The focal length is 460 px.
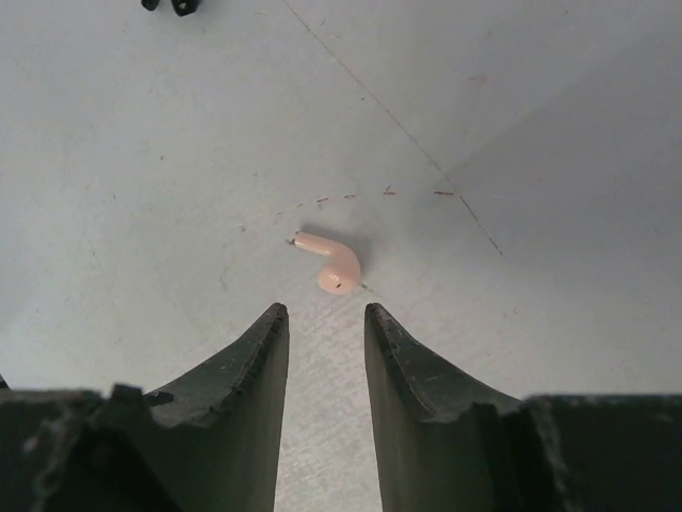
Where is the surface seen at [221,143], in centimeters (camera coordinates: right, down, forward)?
(-4.9, -4.6, 18.7)

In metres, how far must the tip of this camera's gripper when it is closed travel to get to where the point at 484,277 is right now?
0.057

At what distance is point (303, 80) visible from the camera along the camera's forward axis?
0.167 metres

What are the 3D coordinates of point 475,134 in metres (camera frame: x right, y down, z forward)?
(0.043, -0.039, 0.149)

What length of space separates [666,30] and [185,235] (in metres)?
0.184

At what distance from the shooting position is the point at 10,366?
0.954ft

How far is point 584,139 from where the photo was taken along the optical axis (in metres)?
0.138

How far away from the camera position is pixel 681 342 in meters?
0.141

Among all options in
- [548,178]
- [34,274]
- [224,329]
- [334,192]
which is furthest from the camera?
[34,274]

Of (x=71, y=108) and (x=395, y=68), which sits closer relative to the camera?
(x=395, y=68)

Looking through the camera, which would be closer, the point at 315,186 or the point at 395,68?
the point at 395,68

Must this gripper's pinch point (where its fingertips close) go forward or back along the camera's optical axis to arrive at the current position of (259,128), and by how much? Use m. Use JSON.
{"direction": "forward", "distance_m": 0.029}

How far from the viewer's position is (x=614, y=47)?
0.130 m

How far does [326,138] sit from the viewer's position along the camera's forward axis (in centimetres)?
16.9

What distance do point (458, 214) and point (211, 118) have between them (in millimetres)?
106

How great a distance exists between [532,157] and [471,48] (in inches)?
1.53

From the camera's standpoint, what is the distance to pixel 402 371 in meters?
0.089

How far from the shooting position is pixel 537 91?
14.0 cm

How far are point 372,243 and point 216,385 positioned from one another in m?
0.101

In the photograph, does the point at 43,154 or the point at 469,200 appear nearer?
the point at 469,200

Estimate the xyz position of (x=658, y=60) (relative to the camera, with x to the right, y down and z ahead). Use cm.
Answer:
(8.7, -5.4, 12.7)

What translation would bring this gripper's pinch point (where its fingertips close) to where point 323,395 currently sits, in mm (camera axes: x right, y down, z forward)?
(-2, 42, 49)

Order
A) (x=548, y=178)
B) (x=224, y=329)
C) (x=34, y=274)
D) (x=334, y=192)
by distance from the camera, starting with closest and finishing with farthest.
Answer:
(x=548, y=178) → (x=334, y=192) → (x=224, y=329) → (x=34, y=274)

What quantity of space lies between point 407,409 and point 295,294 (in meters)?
0.125

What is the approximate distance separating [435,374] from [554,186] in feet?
0.287

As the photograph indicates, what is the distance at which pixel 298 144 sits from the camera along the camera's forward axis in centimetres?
17.4

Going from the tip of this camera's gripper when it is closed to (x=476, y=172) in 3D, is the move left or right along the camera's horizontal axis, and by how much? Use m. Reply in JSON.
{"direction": "right", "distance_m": 0.050}
